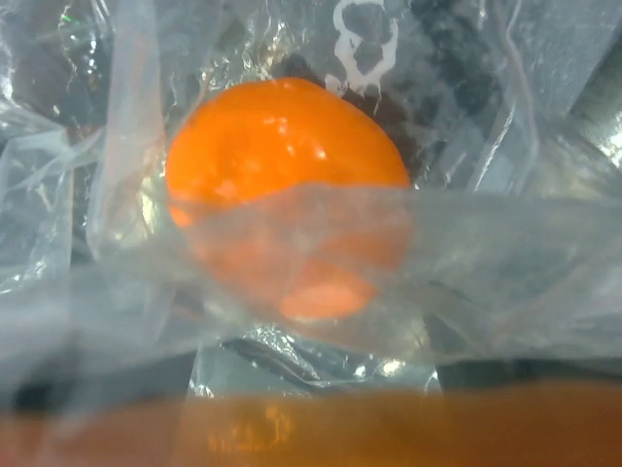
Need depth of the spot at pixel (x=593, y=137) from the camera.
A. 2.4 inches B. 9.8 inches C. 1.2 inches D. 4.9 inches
D
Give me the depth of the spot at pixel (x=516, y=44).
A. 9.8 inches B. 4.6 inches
B
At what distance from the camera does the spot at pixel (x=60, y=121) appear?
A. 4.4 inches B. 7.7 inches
B
